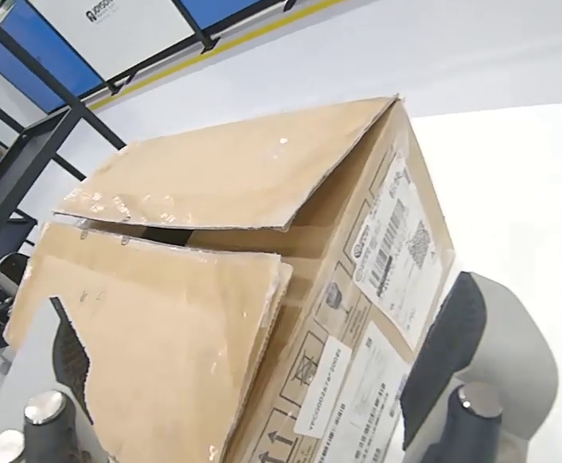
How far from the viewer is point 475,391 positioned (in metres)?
0.07

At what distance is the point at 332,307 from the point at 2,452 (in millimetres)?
145

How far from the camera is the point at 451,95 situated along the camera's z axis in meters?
1.36

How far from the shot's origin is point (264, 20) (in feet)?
9.15

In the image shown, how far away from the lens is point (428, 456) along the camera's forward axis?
6.6 cm

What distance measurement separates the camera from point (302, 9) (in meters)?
2.49

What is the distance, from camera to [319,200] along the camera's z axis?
211 millimetres

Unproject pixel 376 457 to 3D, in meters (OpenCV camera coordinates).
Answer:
(0.063, 0.153, 0.250)

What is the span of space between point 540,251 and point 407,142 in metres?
0.15

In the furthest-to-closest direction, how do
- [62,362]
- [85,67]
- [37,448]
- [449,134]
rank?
[85,67]
[449,134]
[62,362]
[37,448]

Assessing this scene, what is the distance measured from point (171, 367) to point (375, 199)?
141 millimetres

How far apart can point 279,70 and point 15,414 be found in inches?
89.60

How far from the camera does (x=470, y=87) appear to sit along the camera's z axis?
133.9cm

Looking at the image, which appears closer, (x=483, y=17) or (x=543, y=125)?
(x=543, y=125)

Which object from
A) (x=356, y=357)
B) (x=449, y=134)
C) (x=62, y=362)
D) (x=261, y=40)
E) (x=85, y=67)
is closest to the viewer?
(x=62, y=362)

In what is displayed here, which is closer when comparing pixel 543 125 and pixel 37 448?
pixel 37 448

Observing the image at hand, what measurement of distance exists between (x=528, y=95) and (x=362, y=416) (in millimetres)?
1294

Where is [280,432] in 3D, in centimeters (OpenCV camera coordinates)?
(-0.1, 9.2, 16.7)

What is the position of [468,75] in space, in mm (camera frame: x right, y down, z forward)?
(650, -534, 1380)

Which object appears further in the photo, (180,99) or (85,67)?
(85,67)

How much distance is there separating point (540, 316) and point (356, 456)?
16.1 cm

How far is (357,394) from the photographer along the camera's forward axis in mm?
219

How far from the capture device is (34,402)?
0.242 feet
